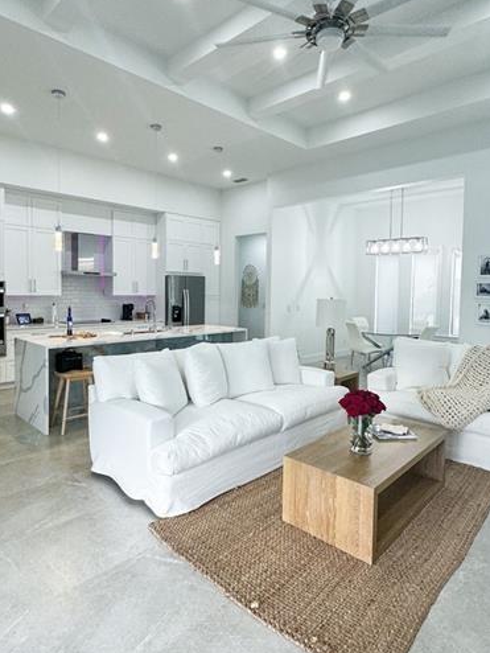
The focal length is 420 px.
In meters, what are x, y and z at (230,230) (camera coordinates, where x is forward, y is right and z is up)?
(7.98, -0.29, 1.87)

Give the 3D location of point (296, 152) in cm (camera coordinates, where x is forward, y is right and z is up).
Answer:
(583, 72, 248)

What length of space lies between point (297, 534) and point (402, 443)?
91 cm

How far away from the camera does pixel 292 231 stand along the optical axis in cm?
757

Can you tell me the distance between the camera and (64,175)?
5.86 metres

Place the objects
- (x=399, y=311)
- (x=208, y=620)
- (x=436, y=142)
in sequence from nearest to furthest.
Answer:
(x=208, y=620) < (x=436, y=142) < (x=399, y=311)

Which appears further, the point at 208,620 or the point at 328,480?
the point at 328,480

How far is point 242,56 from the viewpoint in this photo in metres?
3.62

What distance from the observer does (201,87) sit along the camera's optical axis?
4296mm

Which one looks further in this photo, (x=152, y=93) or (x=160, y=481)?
(x=152, y=93)

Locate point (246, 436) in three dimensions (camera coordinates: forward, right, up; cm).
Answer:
(289, 0, -74)

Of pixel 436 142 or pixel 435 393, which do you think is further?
pixel 436 142

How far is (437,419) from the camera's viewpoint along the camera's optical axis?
11.3 feet

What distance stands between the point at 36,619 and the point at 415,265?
8242 mm

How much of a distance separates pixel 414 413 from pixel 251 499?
5.44 ft

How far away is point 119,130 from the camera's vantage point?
5021 mm

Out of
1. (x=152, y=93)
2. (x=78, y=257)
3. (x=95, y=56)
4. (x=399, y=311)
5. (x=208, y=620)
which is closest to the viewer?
(x=208, y=620)

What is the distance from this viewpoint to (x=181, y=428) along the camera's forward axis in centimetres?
278

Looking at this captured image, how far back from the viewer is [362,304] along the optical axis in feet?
30.1

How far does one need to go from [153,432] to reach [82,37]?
10.6 feet

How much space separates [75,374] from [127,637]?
256 centimetres

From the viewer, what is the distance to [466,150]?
4.86 metres

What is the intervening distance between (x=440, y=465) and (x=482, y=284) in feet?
8.64
